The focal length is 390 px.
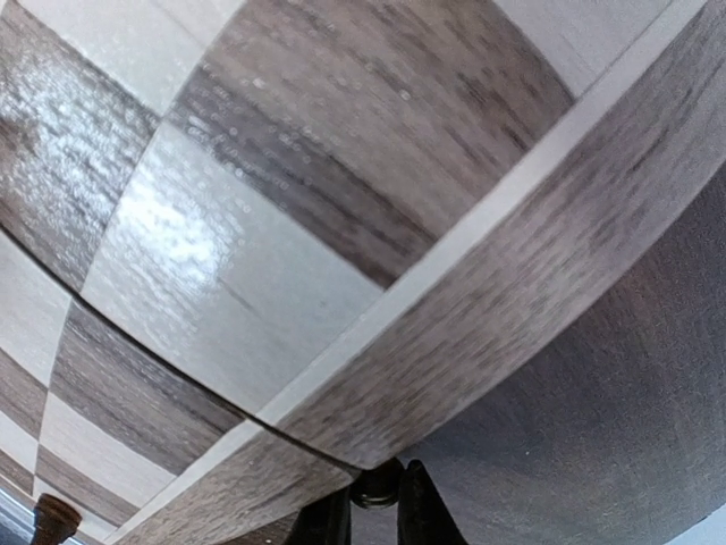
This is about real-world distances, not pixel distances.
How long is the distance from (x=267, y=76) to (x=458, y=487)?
0.121 metres

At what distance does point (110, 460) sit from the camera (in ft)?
0.205

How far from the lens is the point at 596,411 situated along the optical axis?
0.302 feet

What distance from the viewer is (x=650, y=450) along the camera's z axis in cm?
10.6

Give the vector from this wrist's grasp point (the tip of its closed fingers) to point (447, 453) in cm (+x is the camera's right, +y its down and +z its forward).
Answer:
(2.0, -0.4, 0.5)

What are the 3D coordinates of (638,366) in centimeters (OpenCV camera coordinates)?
(7.3, 2.6, 8.5)

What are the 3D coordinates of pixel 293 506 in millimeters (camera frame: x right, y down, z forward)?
(-15, 47, 66)

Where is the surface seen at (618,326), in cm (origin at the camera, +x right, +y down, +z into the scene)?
(6.0, 1.4, 7.8)

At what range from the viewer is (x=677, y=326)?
0.079 meters

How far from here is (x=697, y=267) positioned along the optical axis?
0.071 m

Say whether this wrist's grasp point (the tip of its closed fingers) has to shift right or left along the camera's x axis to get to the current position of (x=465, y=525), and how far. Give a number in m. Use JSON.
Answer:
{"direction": "right", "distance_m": 0.035}

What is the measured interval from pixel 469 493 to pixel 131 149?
12.8cm

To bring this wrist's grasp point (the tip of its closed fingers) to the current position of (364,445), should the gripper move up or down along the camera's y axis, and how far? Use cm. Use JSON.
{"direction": "up", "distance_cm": 2.7}

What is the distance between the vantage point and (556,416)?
0.092 metres

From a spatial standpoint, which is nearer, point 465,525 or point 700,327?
point 700,327

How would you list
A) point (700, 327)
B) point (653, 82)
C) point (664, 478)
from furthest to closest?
point (664, 478)
point (700, 327)
point (653, 82)

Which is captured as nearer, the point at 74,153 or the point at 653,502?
the point at 74,153

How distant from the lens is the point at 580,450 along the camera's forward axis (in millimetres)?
101

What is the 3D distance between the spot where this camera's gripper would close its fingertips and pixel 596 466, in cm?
8.1

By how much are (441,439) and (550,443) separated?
0.116 ft

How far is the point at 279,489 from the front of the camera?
0.063 meters

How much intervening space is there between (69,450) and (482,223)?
3.76 inches

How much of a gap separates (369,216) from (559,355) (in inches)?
2.63

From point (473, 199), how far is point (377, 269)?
1.3cm

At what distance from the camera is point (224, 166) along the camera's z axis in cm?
3.6

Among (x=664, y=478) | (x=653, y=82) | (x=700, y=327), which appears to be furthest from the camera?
(x=664, y=478)

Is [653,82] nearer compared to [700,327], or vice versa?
[653,82]
